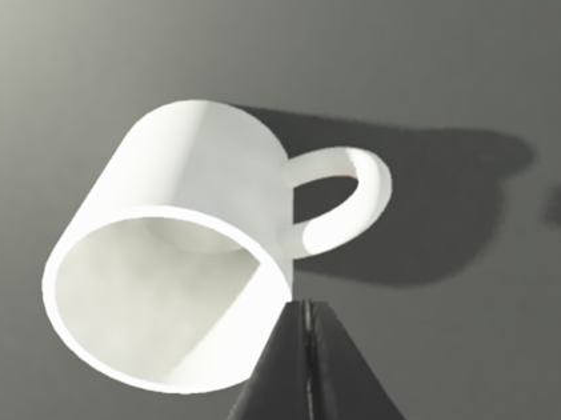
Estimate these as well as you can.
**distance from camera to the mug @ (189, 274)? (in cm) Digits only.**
22.5

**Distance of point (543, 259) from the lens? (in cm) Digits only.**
24.0

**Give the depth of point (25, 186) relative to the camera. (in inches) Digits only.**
8.9

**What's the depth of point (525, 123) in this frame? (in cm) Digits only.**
20.6

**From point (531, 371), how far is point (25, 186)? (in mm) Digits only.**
261

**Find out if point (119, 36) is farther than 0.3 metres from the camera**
no

